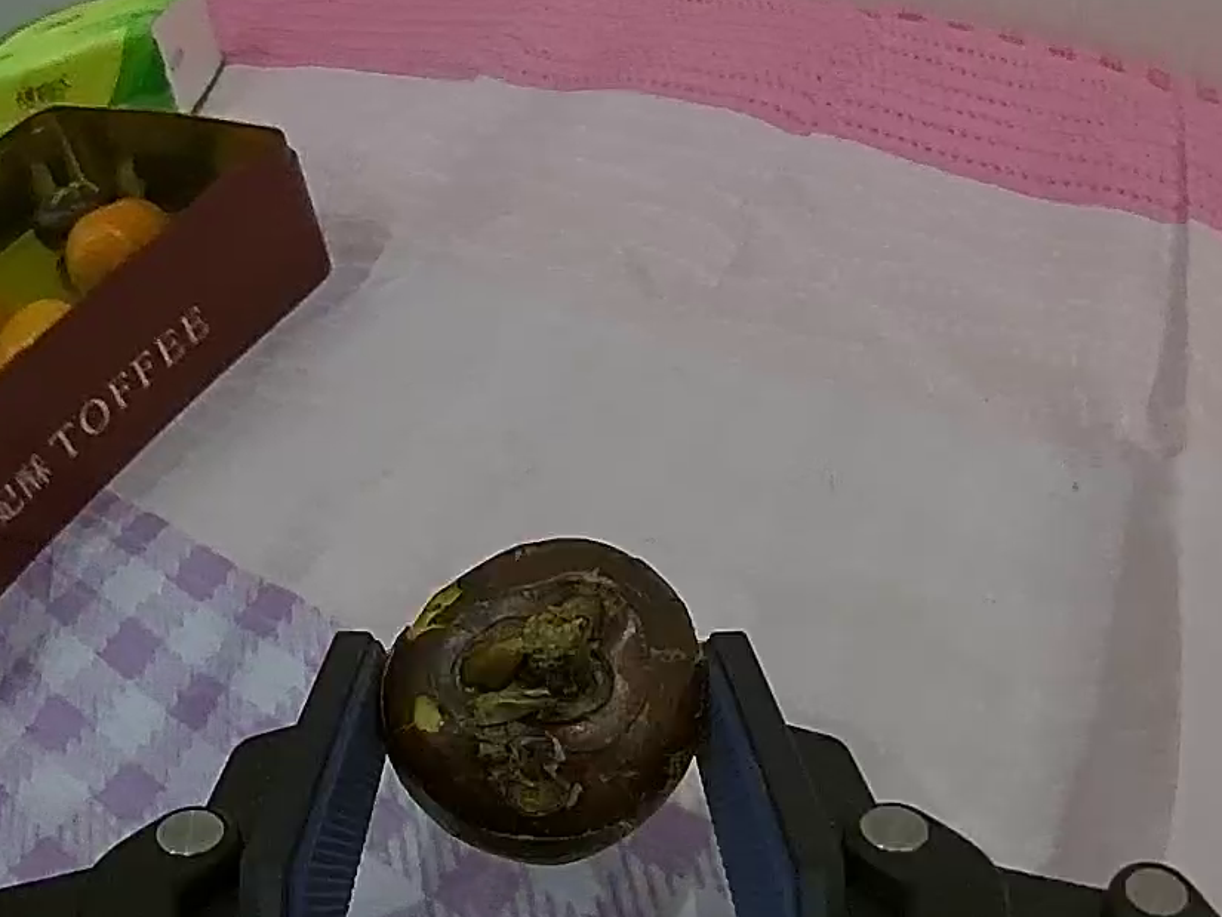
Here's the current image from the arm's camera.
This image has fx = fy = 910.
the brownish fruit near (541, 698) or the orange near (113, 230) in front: The brownish fruit
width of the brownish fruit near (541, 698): 0.04 m
